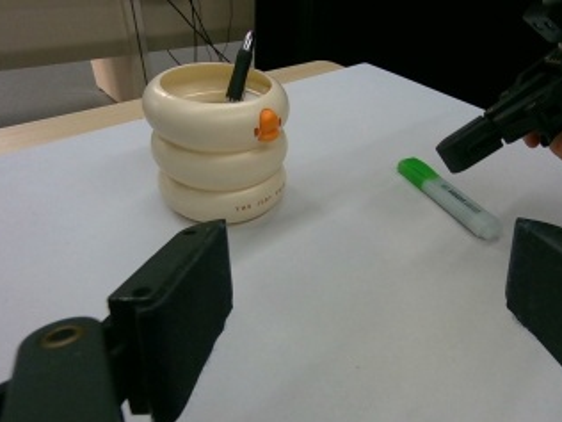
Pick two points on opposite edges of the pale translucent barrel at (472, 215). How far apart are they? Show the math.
Physical span ≈ 8.3 cm
Endpoints: (426, 181), (499, 236)
Apparent span = √((499 − 426)² + (236 − 181)²) = 91 px
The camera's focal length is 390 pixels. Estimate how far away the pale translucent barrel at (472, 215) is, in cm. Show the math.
Depth = focal length × physical span / apparent span = 390 × 8.3 / 91 = 35.6 cm
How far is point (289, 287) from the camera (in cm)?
26.4
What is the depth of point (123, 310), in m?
0.07
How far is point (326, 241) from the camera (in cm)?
30.7
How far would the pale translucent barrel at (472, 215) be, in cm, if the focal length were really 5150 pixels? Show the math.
Depth = focal length × physical span / apparent span = 5150 × 8.3 / 91 = 469.7 cm
